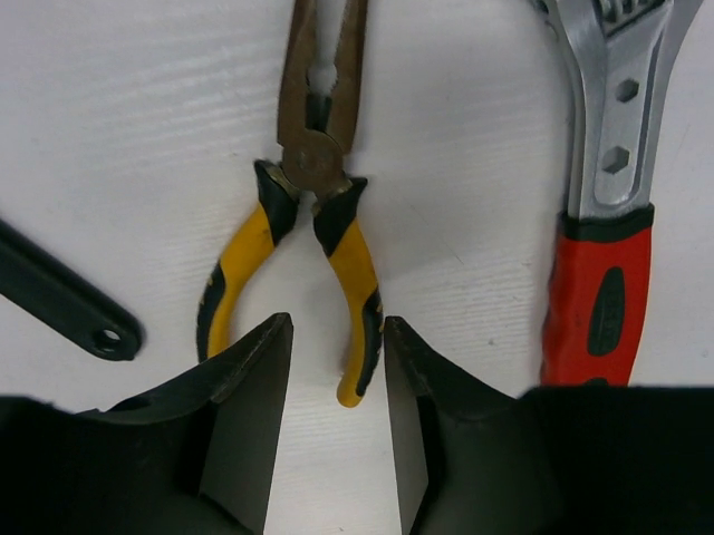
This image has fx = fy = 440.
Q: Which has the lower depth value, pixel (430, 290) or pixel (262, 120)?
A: Pixel (262, 120)
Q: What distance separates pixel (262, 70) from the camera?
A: Roughly 125 mm
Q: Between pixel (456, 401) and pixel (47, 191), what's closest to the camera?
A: Pixel (456, 401)
